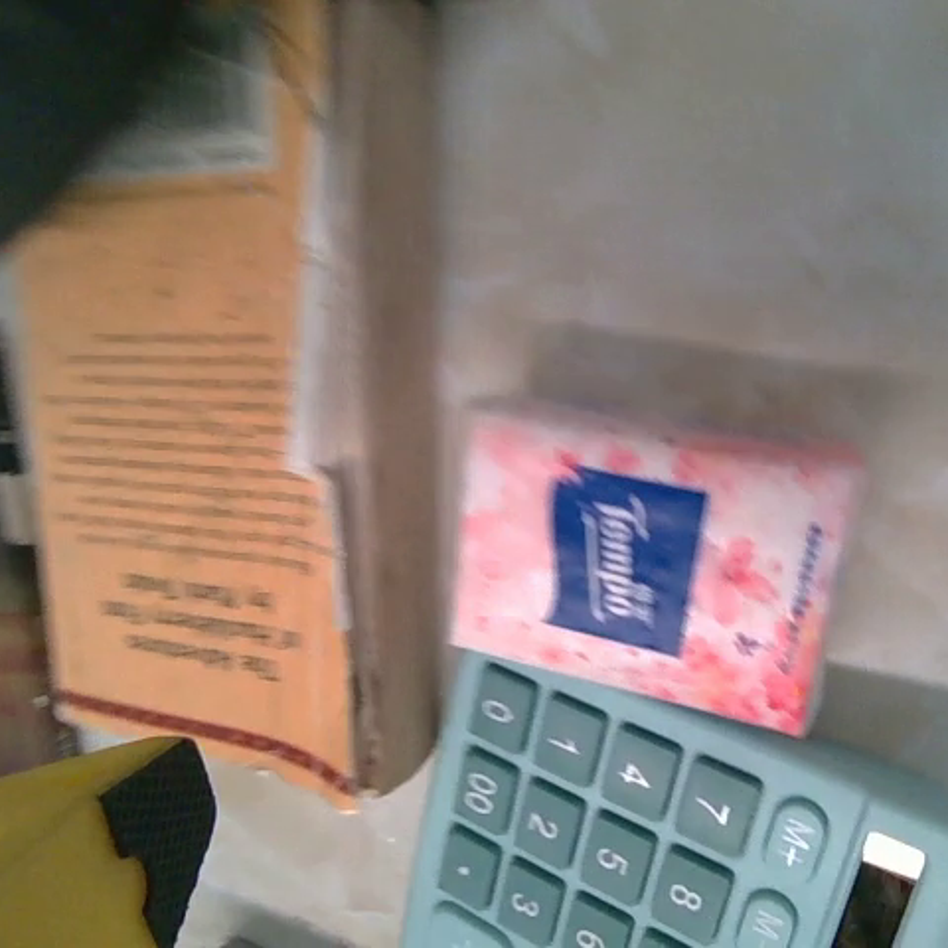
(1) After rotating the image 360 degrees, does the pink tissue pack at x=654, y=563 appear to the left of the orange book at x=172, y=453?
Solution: no
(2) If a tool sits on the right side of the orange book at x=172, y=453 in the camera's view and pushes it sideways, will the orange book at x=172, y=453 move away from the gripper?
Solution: yes
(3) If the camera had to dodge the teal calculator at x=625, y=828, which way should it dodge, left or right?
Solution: left
